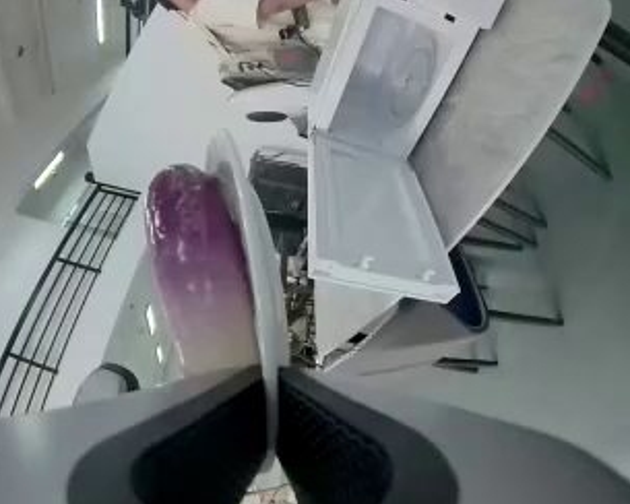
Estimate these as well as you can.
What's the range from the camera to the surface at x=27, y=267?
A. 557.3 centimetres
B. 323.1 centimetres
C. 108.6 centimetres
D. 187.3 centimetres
B. 323.1 centimetres
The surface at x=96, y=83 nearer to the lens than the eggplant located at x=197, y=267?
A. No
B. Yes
A. No
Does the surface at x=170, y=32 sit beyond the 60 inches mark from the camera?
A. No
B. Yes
B. Yes
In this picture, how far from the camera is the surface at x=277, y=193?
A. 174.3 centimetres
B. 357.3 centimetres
B. 357.3 centimetres
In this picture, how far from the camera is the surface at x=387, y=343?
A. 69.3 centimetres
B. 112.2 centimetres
A. 69.3 centimetres
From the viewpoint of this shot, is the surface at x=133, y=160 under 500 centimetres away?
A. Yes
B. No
A. Yes
